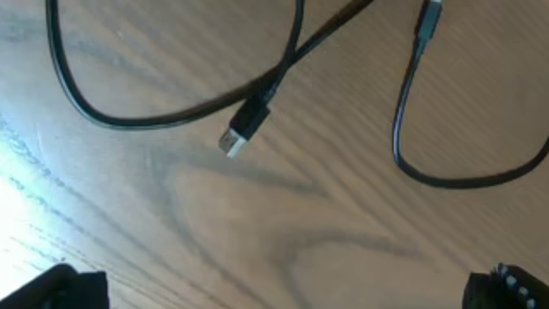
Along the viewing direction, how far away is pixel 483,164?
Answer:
36.4 centimetres
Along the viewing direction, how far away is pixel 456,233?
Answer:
37.4 centimetres
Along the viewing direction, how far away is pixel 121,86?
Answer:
28.3 centimetres
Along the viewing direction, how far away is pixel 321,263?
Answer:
35.0 centimetres
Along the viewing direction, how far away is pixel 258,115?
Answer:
30.4 centimetres
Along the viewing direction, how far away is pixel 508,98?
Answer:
35.4 centimetres
